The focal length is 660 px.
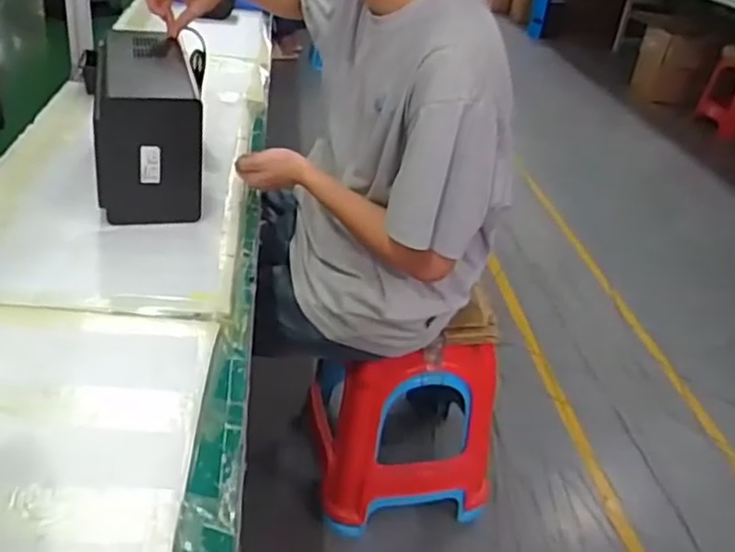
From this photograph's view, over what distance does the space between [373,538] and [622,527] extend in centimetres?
55.4

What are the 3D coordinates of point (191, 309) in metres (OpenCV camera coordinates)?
(-0.217, 0.041, 0.809)

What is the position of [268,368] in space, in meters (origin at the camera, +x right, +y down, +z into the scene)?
(-0.248, 0.227, 1.662)

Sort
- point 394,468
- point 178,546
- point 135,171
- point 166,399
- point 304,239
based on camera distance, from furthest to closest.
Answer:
point 394,468
point 304,239
point 135,171
point 166,399
point 178,546

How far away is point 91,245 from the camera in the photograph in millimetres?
889

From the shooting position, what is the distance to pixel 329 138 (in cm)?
114.8

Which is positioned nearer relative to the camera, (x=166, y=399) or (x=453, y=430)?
(x=166, y=399)

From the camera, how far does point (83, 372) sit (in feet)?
2.264

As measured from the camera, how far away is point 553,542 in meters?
1.473

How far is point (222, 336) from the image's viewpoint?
0.778 meters

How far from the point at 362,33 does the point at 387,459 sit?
3.522 ft

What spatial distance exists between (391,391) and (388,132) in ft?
1.800

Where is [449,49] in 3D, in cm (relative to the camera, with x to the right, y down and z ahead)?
(10.2, -28.1, 81.1)

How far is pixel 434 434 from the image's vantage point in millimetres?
1700

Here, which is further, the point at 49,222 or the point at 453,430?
the point at 453,430

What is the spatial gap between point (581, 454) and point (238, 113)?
1.154 metres

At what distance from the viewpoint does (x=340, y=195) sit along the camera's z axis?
39.76 inches

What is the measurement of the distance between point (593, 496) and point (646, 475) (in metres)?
0.186

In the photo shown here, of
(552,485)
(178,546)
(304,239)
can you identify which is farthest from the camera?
(552,485)

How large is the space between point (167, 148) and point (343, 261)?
1.095ft

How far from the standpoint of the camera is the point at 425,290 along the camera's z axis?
1039mm

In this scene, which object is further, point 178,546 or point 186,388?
point 186,388

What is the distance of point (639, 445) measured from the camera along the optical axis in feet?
5.788
